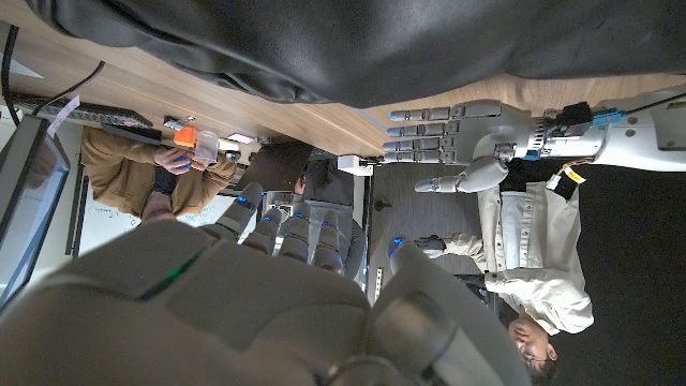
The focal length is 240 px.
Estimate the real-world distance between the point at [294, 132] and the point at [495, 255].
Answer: Best guess: 117.0 cm.
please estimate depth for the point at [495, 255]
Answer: Depth: 121.9 cm.
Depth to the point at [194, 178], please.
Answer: The camera is 122.2 cm from the point at [194, 178].
